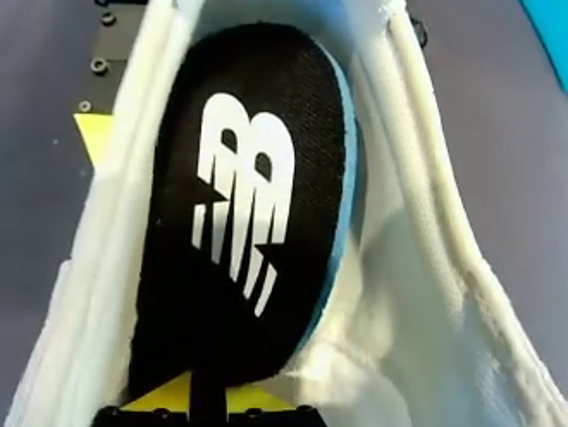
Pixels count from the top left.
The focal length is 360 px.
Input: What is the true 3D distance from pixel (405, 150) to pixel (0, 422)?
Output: The distance from pixel (405, 150) to pixel (0, 422) is 0.190m.
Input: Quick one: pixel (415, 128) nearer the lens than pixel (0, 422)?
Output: Yes
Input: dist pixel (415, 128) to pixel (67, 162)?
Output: Between pixel (415, 128) and pixel (67, 162), the distance is 0.139m.
